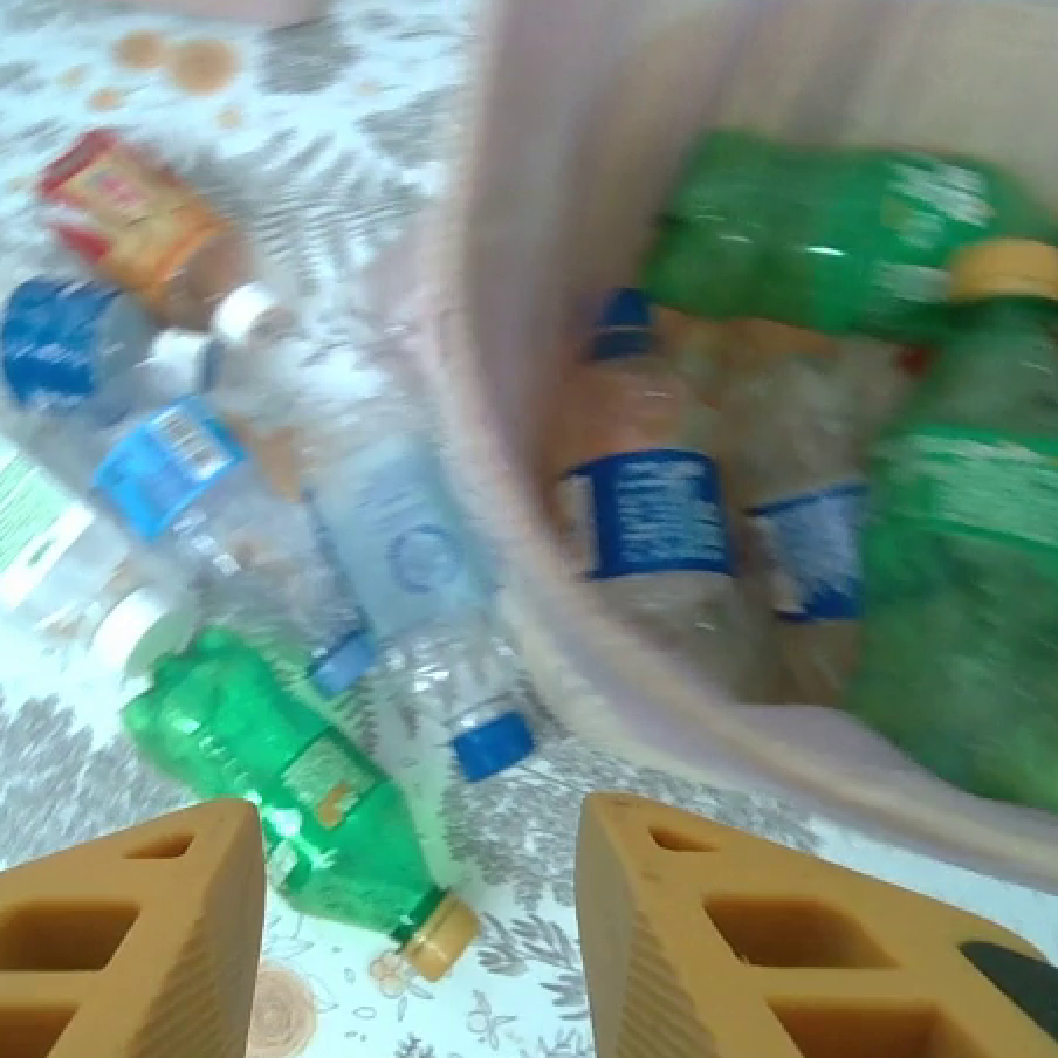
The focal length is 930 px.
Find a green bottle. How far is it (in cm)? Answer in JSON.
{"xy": [216, 724], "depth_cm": 35.4}
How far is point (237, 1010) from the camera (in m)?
0.085
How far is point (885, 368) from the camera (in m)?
0.292
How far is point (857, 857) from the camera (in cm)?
37.3
